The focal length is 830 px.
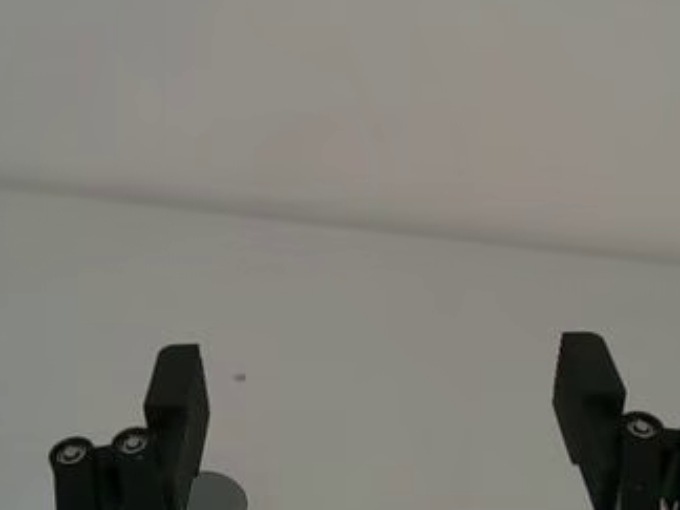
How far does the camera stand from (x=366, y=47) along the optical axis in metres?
0.422

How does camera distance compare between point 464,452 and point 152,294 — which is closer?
point 464,452

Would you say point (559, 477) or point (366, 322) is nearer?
point (559, 477)

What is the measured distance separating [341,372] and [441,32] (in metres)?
0.174

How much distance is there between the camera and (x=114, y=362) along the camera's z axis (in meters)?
0.391

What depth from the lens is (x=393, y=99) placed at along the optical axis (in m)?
0.435

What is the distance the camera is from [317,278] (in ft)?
1.462

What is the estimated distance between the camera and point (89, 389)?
37.6 centimetres

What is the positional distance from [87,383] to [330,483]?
0.129m

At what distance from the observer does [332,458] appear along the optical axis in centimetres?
33.6

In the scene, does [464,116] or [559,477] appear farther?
[464,116]

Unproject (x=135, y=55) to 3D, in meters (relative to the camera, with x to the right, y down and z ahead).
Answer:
(-0.114, -0.111, 0.461)

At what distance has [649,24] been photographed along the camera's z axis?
1.248 ft

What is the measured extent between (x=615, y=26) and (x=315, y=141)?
0.168 meters

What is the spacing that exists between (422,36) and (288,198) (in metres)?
0.128

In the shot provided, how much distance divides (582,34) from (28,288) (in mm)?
311

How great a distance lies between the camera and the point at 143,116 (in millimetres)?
482

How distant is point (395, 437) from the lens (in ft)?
1.132

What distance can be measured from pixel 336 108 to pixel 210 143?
0.082 metres

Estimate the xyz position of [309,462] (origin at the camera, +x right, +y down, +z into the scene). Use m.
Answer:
(-0.012, 0.084, 0.334)

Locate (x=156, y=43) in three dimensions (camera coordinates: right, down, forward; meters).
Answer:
(-0.100, -0.116, 0.453)
